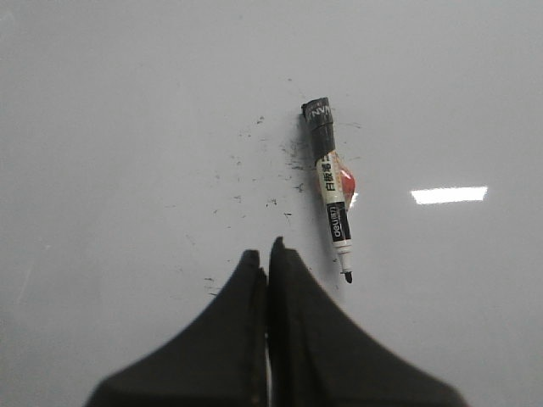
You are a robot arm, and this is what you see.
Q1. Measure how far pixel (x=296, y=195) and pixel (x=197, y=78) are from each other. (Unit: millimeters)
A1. 128 millimeters.

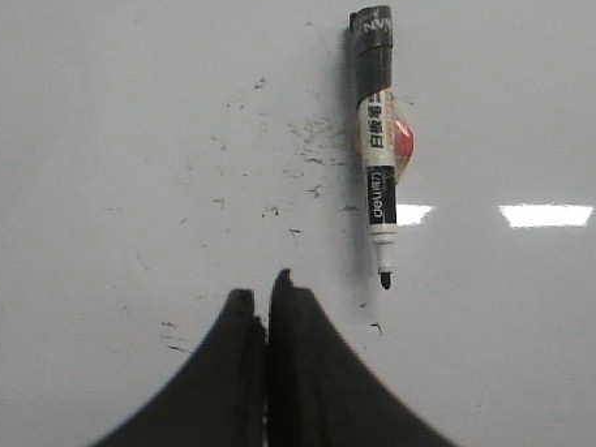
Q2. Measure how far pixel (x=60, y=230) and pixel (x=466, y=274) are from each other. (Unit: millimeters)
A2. 209 millimeters.

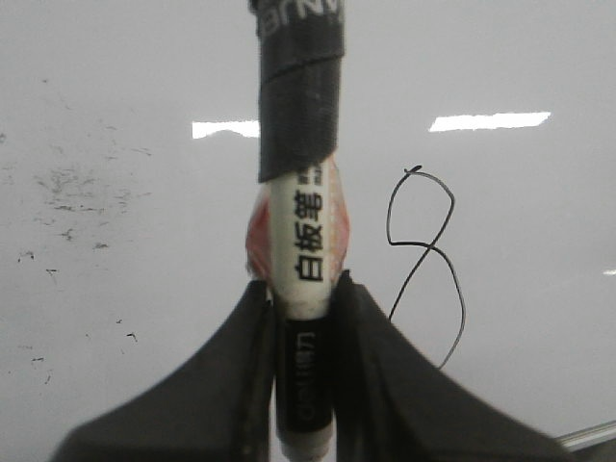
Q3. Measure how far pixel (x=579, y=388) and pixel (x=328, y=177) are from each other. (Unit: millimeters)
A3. 433 millimeters.

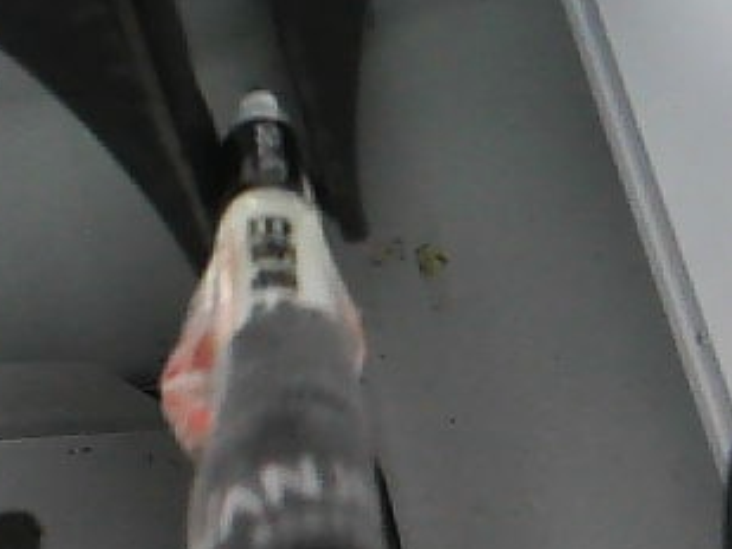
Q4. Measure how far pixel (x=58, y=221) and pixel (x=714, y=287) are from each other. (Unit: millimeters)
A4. 957 millimeters.

